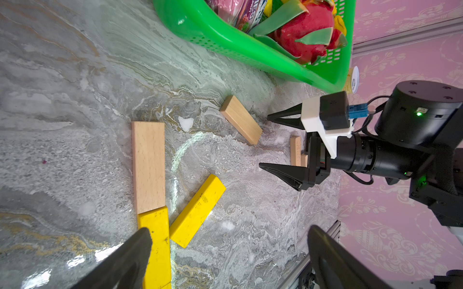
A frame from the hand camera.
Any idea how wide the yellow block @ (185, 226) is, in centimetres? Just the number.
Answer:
3.2
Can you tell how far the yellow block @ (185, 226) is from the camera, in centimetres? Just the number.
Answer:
20.6
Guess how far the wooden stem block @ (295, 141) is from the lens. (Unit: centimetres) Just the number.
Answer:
37.8
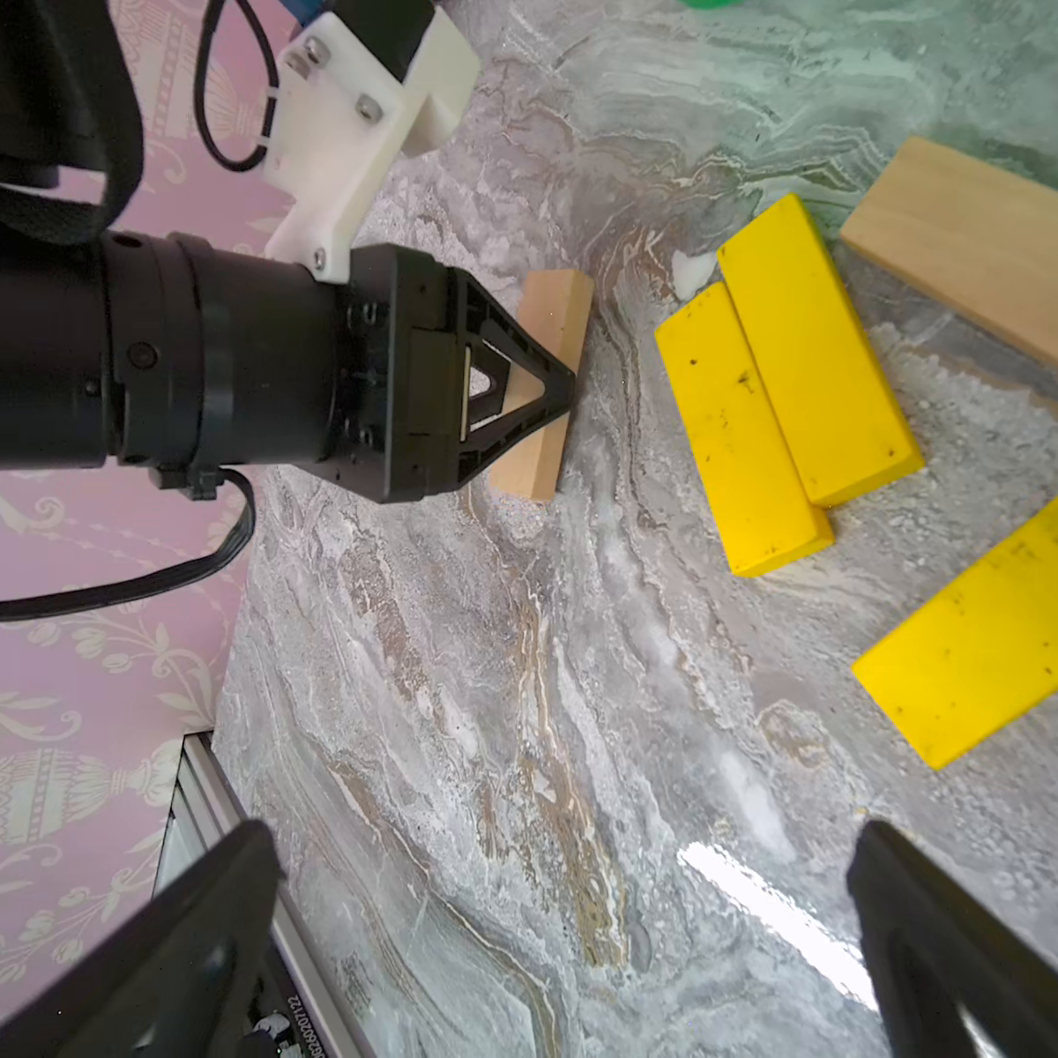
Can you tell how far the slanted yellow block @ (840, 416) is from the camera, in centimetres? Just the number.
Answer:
17.2
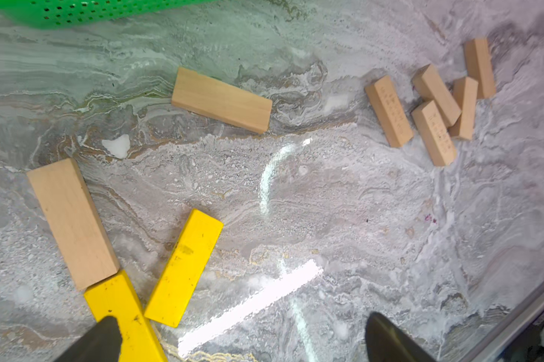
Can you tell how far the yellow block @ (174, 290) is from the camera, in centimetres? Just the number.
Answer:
21.1
